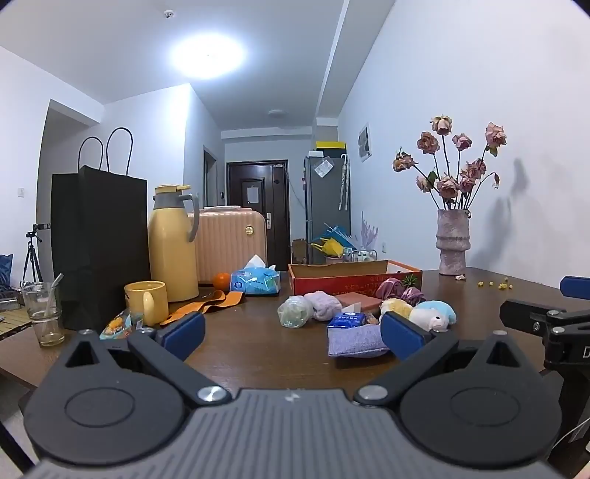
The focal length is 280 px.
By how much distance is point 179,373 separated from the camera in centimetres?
6.6

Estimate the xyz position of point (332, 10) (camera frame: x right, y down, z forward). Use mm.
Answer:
(323, -1949, 1644)

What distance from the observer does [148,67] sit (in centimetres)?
223.3

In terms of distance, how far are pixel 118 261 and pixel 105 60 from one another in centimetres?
283.3

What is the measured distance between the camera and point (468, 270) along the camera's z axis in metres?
0.939

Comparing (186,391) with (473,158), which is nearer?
(186,391)

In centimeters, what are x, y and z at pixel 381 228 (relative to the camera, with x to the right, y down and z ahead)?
(76.6, -15.0, 234.0)

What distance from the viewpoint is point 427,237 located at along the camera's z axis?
1486mm

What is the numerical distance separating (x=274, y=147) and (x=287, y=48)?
2.776 metres

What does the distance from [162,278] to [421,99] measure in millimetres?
1609

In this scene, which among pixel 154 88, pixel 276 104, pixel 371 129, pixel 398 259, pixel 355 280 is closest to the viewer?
pixel 355 280

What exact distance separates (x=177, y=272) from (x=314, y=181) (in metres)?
2.926

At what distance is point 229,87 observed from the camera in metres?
3.062

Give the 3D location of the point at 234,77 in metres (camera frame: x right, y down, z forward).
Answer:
(-0.708, -2.018, 2.805)

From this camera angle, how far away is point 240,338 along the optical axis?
45.2 centimetres

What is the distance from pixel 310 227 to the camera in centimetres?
349.1

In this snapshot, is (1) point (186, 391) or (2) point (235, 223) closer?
(1) point (186, 391)

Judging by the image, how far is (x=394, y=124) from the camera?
1.822 m

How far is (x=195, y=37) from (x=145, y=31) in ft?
1.637

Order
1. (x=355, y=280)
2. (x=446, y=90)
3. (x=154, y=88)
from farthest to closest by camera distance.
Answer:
(x=154, y=88), (x=446, y=90), (x=355, y=280)

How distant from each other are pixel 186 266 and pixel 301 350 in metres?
0.423

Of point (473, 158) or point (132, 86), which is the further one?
point (132, 86)

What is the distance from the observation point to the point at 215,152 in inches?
170.04
